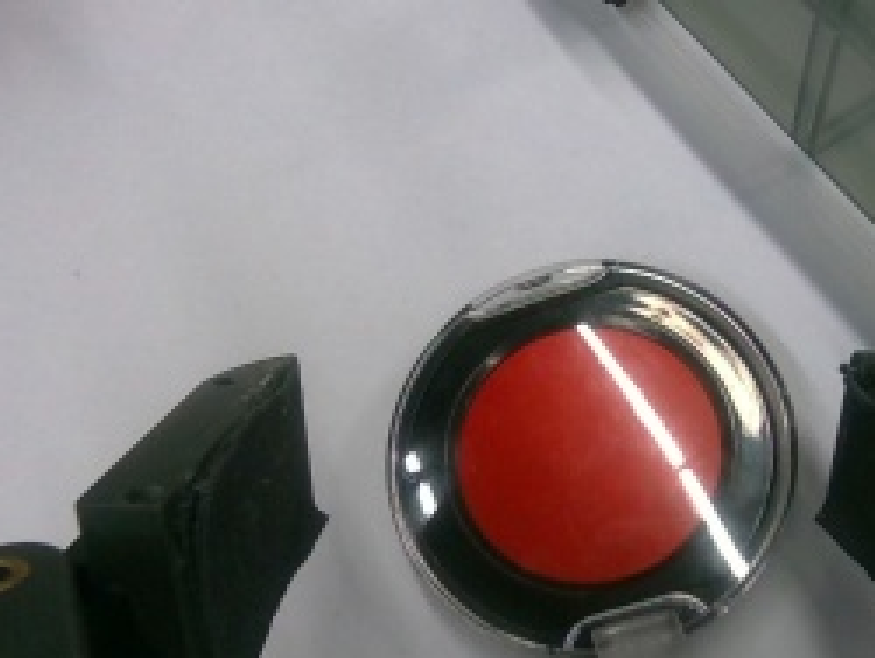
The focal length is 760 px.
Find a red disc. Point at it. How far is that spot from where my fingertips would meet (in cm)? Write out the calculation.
Where the fingertips would meet: pixel (577, 463), depth ≈ 11.2 cm
Red disc: pixel (586, 446), depth ≈ 11.5 cm
Forward = object depth − fingertip depth = 11.5 − 11.2 = 0.3 cm
Right of the fingertips ≈ 0.2 cm
Down from the fingertips ≈ -0.2 cm
Total distance = √(forward² + right² + down²) = √(0.3² + 0.2² + (-0.2)²) = 0.4 cm
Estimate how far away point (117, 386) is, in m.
0.146
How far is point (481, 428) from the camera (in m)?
0.119
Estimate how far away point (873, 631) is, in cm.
10.5
